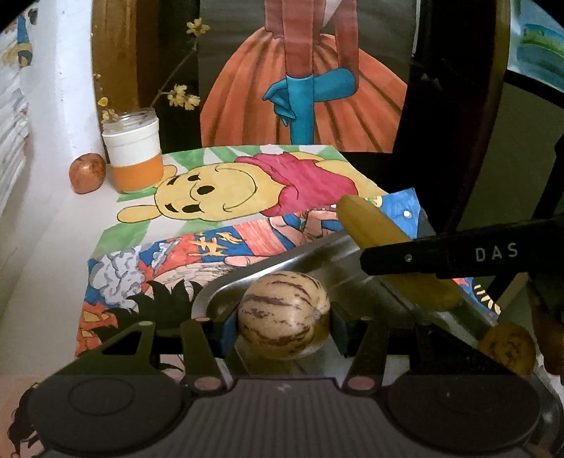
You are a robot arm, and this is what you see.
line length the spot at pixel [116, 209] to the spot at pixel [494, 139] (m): 0.871
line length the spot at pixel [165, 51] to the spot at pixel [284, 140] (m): 0.399
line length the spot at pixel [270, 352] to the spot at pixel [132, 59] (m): 0.445
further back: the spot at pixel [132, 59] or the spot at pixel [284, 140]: spot at pixel [284, 140]
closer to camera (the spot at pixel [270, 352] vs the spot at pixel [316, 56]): spot at pixel [270, 352]
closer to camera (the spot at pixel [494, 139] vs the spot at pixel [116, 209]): spot at pixel [116, 209]
